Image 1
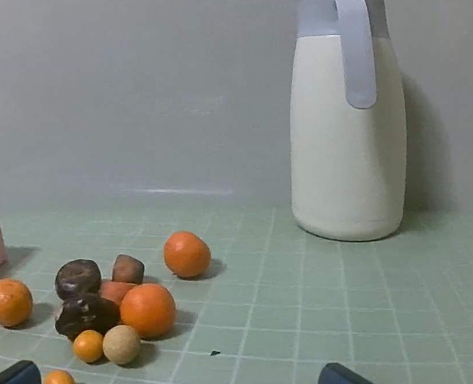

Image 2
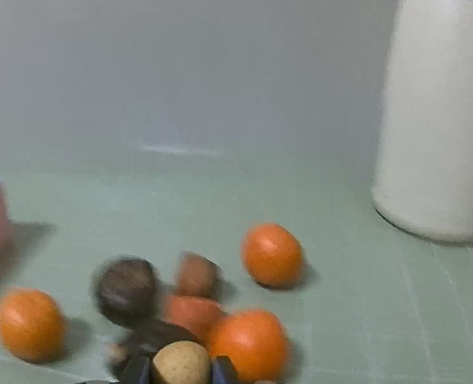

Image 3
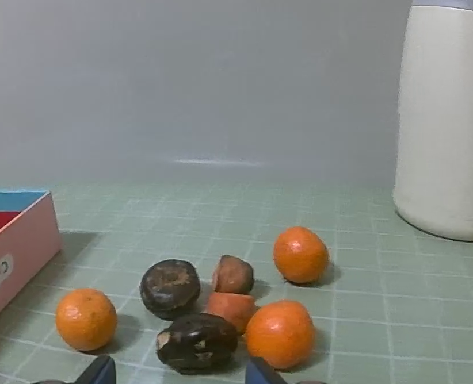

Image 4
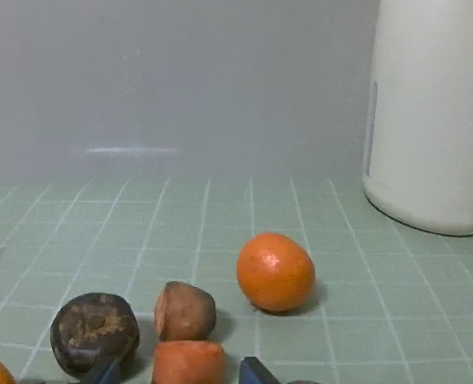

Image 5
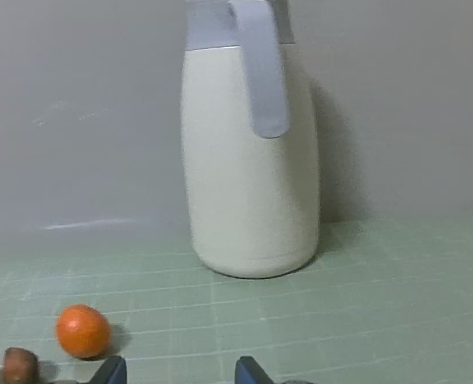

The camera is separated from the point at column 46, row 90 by 0.452 metres.
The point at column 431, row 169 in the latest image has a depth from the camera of 0.515 metres.
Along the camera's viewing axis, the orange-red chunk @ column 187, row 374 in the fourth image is 0.156 metres out.
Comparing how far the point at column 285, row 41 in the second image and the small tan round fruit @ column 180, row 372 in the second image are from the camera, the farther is the point at column 285, row 41 in the second image.
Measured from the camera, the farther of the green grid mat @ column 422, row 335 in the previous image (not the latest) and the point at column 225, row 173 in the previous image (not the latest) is the point at column 225, row 173 in the previous image (not the latest).
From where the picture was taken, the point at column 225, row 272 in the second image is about 0.294 metres away.
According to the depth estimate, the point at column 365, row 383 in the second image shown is 0.199 metres from the camera.
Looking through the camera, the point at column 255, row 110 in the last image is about 0.298 metres away.
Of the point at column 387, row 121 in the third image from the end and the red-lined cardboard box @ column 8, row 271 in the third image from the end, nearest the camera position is the red-lined cardboard box @ column 8, row 271 in the third image from the end.
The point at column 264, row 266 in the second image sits 0.263 metres from the camera.
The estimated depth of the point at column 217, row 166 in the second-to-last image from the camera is 0.437 metres.
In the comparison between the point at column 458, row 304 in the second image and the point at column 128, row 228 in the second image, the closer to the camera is the point at column 458, row 304 in the second image.
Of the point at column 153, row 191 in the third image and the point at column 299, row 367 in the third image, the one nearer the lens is the point at column 299, row 367 in the third image.
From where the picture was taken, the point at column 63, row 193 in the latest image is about 0.488 metres away.
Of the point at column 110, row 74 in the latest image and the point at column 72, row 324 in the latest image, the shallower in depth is the point at column 72, row 324 in the latest image.
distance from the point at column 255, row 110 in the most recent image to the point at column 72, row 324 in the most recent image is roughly 0.199 metres
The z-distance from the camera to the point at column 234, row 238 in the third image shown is 0.380 metres.
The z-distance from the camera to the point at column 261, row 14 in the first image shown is 0.519 metres.
